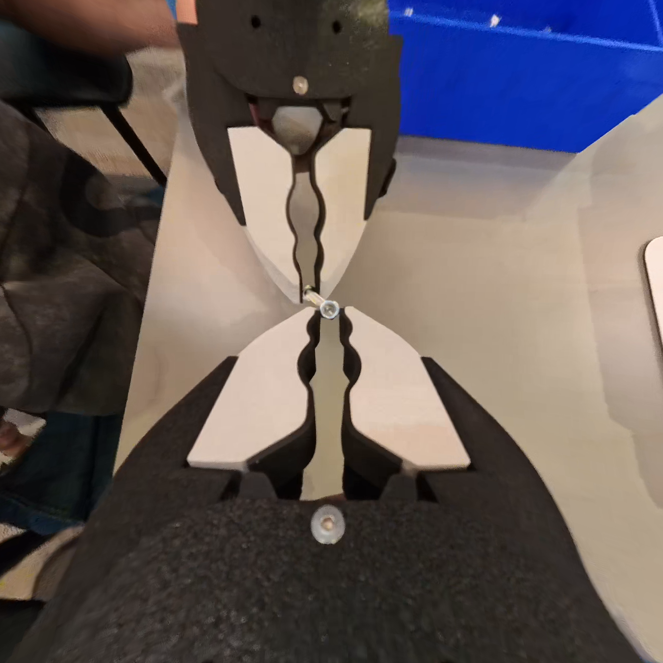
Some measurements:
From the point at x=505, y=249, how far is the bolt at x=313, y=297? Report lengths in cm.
22.7
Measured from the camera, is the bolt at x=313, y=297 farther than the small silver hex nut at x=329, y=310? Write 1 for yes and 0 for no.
1
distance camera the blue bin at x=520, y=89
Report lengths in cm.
24.2
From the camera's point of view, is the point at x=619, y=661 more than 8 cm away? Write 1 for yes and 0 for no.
0
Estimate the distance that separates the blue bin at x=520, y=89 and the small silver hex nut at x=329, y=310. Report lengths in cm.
27.6
